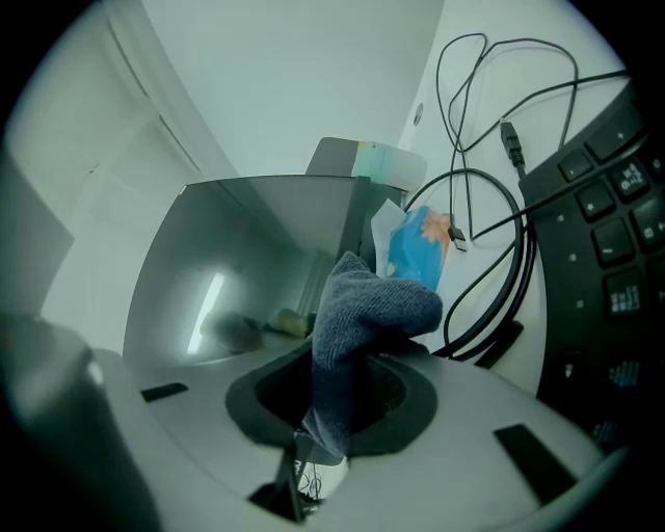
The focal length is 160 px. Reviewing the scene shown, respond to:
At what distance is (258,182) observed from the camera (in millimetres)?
195

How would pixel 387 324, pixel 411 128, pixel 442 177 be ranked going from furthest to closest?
pixel 411 128, pixel 442 177, pixel 387 324

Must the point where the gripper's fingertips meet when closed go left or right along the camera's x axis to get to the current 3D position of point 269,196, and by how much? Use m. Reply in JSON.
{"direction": "left", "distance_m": 0.068}

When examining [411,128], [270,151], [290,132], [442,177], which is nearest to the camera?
[442,177]

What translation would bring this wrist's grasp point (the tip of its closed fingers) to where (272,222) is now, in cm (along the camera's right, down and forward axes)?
(-5.7, -9.6, 5.9)

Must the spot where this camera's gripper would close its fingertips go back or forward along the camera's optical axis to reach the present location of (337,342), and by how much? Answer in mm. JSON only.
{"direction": "back", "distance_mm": 35}

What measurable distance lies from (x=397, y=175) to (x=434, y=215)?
150 millimetres

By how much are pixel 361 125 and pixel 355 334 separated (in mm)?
1465

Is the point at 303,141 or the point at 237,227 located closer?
the point at 237,227

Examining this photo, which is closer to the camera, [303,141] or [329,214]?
[329,214]

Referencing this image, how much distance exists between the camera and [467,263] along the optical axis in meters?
0.121

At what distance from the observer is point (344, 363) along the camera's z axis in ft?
0.237

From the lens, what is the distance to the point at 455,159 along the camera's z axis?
0.517ft

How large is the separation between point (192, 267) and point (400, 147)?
2.271 feet

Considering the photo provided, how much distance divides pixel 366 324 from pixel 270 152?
76.52 inches

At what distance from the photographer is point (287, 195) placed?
0.177 metres

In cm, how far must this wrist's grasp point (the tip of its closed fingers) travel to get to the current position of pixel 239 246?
13.0

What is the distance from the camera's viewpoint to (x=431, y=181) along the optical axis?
0.200m

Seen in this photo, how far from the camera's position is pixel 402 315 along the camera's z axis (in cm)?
7.1

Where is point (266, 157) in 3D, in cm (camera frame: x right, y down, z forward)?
(-72.2, -118.5, 152.5)

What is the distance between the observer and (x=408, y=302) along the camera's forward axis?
7.2 centimetres

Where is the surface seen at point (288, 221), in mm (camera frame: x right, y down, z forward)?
(-45, -43, 163)

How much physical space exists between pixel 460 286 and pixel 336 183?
171 millimetres

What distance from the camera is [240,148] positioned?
1.417 metres

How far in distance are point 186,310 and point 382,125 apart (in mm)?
1487

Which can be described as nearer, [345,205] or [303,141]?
[345,205]

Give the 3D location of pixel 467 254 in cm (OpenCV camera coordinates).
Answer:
(13.2, -0.7, 12.4)
